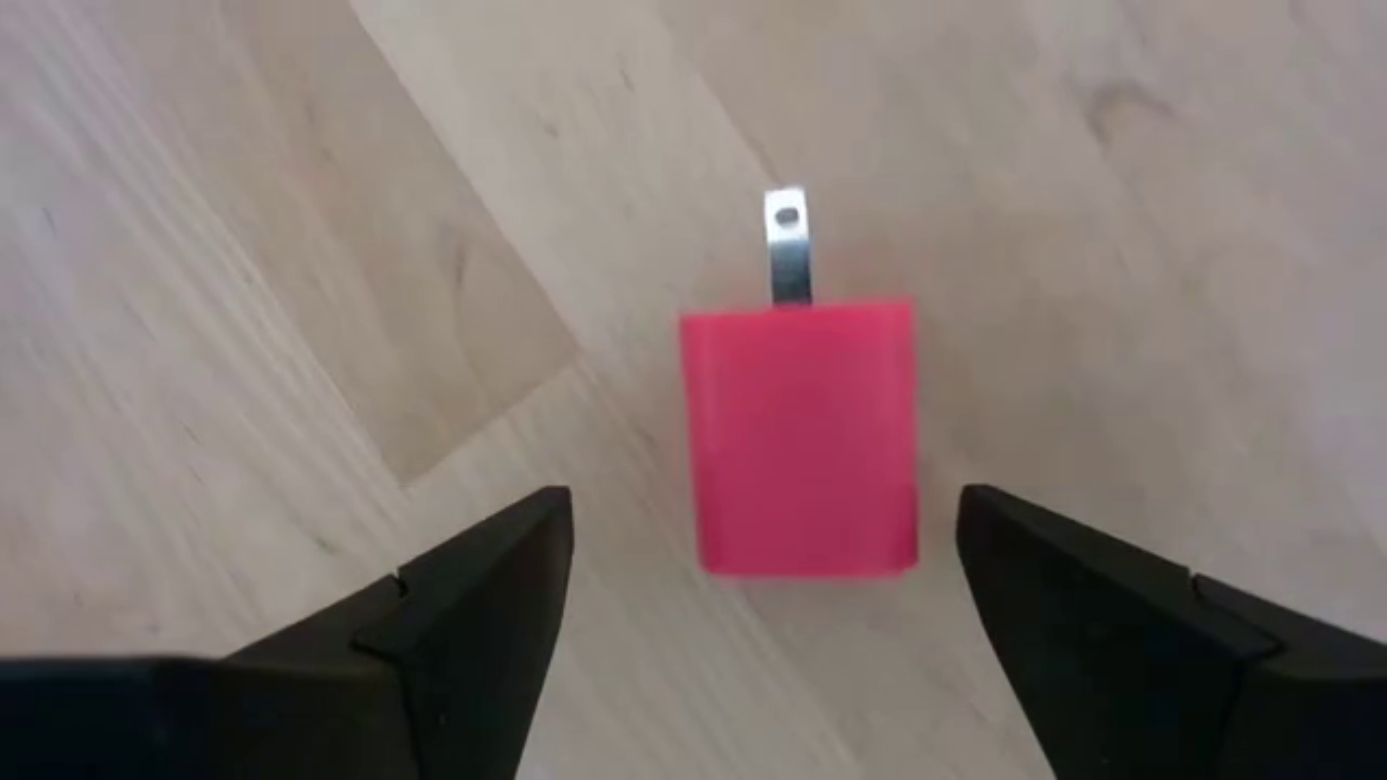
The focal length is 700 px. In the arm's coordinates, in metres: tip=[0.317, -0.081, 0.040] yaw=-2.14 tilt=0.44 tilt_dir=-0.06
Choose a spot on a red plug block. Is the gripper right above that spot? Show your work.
Red plug block: at (800, 440)
Spot straight below the gripper: (764, 511)
Offset right in the picture ≈ 0.007 m
Offset up in the picture ≈ 0.012 m
Picture right, in the arm's axes = (cos(yaw), sin(yaw)) = (cos(-2.14), sin(-2.14)) = (-0.539, -0.842)
Picture up, in the arm's axes = (-sin(yaw), cos(yaw)) = (0.842, -0.539)
Move = offset right × picture right + offset up × picture up = 0.007 × (-0.539, -0.842) + 0.012 × (0.842, -0.539) = (0.006, -0.012) m
Target = tip + move = (0.317, -0.081) + (0.006, -0.012) = (0.323, -0.093) m
Length of the move = √(0.006² + (-0.012)²) = 0.013 m
Lined up (within 0.02 m)? 0.013 < 0.02, so yes
